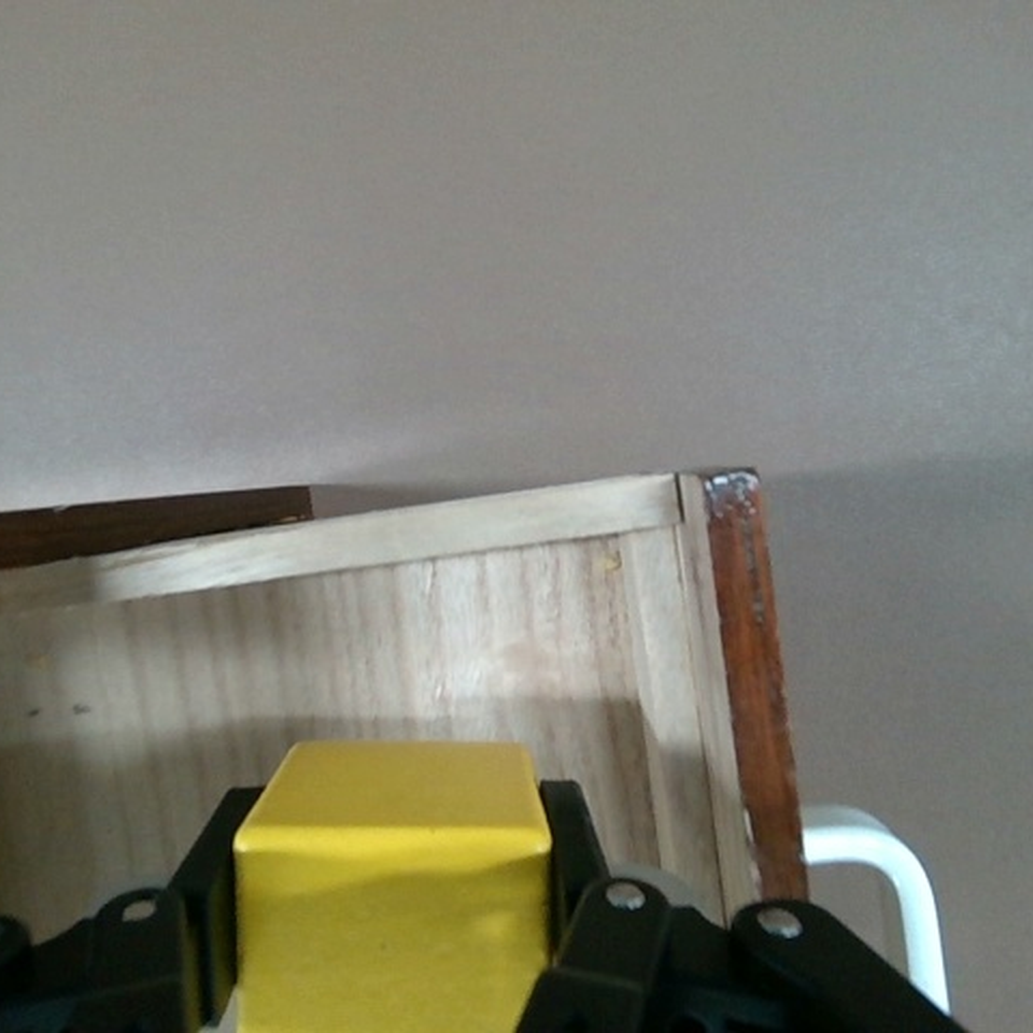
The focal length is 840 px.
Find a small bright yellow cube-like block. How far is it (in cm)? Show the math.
Pixel: (392, 859)
Edges: (237, 887), (547, 887)
Span in pixels = 547 − 237 = 310 px
Physical span ≈ 4.8 cm
Depth = focal length × physical span / span in pixels = 840 × 4.8 / 310 = 13.0 cm
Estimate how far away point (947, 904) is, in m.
0.307
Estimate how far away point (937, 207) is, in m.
0.290
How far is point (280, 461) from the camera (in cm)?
33.6
